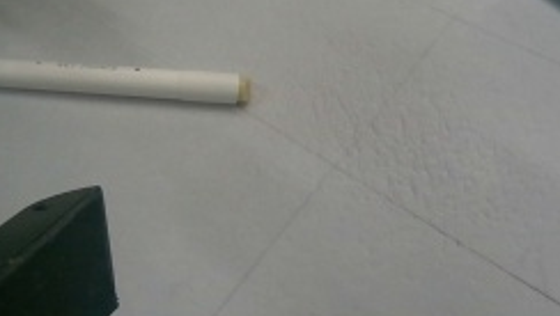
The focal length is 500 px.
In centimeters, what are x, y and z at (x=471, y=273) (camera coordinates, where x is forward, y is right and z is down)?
(16.9, 6.7, 4.0)

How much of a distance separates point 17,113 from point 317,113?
0.137 metres

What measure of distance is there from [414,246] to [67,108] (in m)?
0.163

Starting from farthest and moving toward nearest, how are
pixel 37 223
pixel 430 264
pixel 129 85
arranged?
pixel 129 85 > pixel 430 264 > pixel 37 223

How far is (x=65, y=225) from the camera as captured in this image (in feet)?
0.260

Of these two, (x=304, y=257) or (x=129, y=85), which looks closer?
(x=304, y=257)

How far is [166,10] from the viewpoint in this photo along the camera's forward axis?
0.824 ft

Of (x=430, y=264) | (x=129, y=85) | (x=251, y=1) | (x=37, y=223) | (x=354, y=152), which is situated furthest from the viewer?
(x=251, y=1)

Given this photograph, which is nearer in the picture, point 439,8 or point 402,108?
point 402,108

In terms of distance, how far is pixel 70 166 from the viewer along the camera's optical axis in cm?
21.6

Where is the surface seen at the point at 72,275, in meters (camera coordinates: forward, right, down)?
(0.081, -0.033, 0.019)

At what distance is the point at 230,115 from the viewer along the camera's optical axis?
0.216 metres

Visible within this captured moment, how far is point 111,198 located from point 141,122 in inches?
1.43

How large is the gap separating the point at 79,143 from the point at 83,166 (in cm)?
1.2

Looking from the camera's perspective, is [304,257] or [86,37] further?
[86,37]

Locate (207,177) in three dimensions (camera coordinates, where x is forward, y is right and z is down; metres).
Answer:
(0.203, -0.029, 0.008)

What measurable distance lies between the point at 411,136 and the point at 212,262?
0.092 m

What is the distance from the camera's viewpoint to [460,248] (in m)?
0.173

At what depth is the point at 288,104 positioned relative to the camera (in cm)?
21.4

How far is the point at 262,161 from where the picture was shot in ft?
0.664

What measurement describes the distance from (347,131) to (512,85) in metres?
0.072

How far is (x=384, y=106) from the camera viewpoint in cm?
20.6

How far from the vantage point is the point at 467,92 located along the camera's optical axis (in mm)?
204
